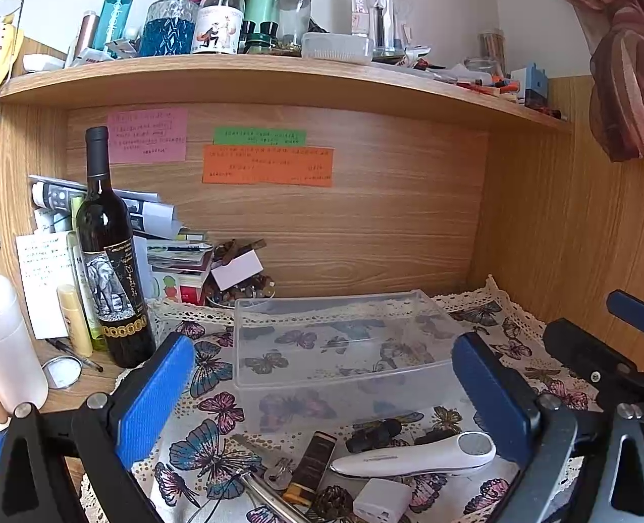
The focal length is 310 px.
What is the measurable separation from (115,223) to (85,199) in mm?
48

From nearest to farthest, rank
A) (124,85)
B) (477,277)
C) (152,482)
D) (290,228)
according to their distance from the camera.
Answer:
(152,482), (124,85), (290,228), (477,277)

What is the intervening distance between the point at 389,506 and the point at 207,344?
0.966 ft

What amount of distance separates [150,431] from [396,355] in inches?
14.54

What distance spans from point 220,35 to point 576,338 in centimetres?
35.6

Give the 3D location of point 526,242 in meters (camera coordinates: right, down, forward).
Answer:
(0.347, -0.029, 0.443)

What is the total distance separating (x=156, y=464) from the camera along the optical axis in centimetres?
19.2

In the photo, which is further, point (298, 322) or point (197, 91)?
point (298, 322)

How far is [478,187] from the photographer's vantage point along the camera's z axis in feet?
1.802

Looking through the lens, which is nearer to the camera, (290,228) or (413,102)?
(413,102)

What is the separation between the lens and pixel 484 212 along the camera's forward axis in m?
0.554

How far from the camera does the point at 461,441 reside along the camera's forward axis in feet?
0.726

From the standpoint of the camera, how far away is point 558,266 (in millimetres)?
373

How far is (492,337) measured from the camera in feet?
1.417

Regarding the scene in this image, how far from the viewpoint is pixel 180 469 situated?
202mm

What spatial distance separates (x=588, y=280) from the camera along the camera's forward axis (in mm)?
318

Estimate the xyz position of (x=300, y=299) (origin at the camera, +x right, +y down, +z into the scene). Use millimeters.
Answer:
(-28, 48, 387)
